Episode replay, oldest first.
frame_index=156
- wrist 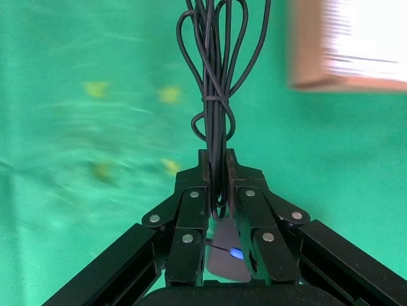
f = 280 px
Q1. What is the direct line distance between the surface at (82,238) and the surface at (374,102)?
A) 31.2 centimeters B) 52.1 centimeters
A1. A

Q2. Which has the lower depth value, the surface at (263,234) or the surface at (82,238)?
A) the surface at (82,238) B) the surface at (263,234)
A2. B

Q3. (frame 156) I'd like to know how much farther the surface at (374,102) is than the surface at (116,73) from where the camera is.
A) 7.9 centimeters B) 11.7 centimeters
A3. A

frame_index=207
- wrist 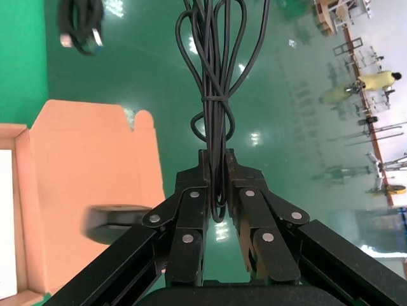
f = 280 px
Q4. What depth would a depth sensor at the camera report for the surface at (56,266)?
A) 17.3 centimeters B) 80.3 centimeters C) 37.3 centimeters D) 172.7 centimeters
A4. C

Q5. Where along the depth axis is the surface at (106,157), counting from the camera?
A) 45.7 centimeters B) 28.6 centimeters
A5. A

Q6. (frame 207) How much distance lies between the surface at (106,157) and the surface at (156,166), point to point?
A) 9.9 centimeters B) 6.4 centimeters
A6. A

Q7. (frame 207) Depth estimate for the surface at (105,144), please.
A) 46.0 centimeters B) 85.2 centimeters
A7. A

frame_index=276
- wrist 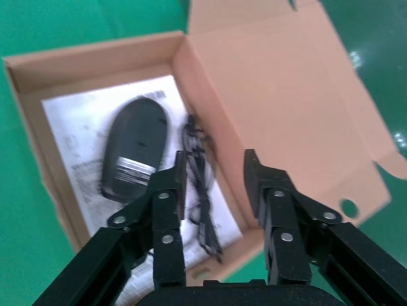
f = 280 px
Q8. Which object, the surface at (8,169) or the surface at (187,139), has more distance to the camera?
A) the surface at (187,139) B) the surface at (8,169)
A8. A

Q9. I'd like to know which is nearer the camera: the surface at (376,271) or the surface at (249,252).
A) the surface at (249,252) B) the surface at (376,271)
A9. B

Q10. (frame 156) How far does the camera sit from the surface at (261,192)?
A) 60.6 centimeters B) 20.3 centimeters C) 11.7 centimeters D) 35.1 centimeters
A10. C

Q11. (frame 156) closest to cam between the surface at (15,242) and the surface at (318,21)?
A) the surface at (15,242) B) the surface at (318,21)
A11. A

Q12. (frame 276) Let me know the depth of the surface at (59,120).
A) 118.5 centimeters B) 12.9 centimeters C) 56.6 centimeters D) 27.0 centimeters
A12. D

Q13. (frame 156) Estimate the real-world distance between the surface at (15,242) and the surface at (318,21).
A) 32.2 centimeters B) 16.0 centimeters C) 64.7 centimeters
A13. A

